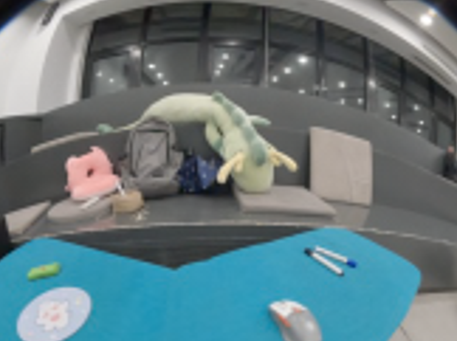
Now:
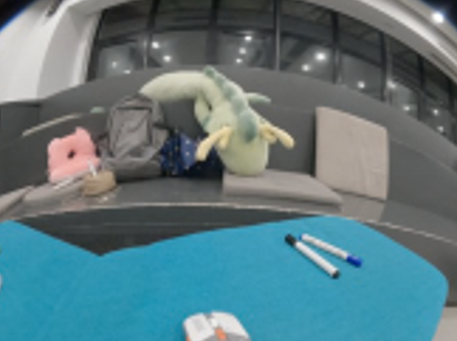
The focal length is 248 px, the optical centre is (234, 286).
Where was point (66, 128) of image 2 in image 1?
[79, 146]
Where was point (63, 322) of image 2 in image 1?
[181, 317]
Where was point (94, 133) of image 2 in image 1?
[112, 154]
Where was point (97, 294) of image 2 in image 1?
[196, 296]
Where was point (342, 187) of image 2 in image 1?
[333, 197]
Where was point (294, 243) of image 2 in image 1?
[311, 254]
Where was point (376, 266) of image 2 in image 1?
[367, 266]
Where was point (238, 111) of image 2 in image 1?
[249, 139]
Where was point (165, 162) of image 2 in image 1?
[183, 181]
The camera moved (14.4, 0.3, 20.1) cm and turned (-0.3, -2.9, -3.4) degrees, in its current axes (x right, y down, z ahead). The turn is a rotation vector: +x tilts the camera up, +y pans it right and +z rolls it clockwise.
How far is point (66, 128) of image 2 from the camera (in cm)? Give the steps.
Match in image 1: (79, 146)
Lens distortion: too large to triangulate
Depth ≈ 89.8 cm
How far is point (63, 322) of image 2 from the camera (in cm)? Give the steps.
Match in image 1: (181, 317)
Lens distortion: too large to triangulate
Depth ≈ 26.3 cm
